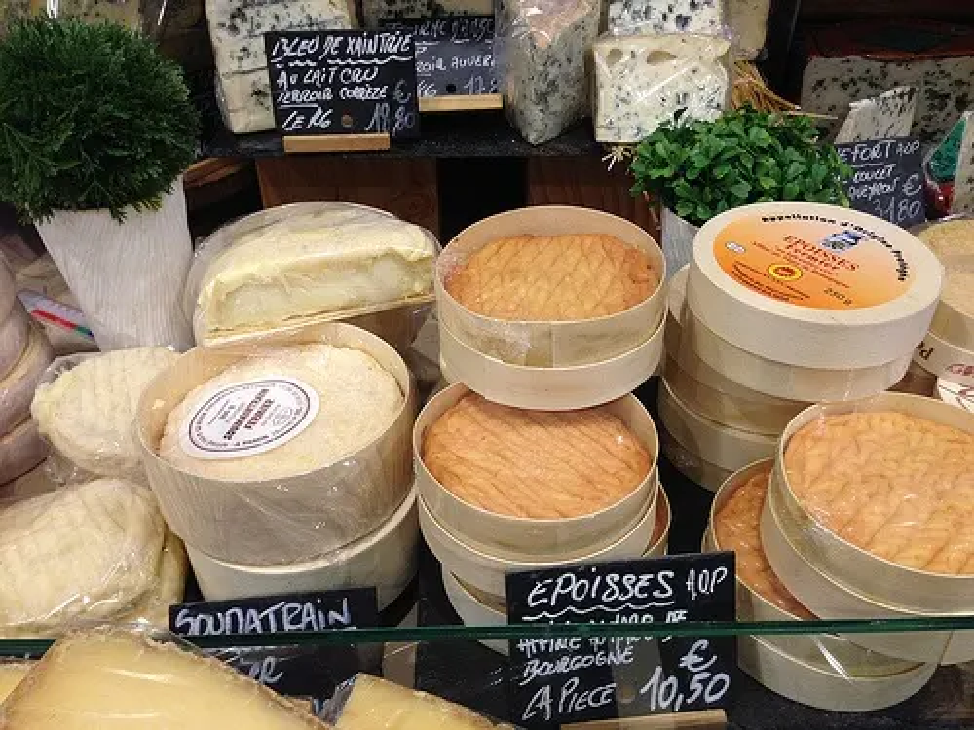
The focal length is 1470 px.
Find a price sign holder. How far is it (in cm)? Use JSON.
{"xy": [343, 88], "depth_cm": 99.7}
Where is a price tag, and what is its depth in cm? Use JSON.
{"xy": [289, 620], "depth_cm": 67.1}
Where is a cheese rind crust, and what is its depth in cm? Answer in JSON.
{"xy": [534, 458], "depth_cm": 69.9}
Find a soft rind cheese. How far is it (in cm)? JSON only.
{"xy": [306, 267], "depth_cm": 79.5}
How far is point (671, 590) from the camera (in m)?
0.66
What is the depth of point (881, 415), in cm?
71.4
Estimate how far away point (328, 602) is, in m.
0.67
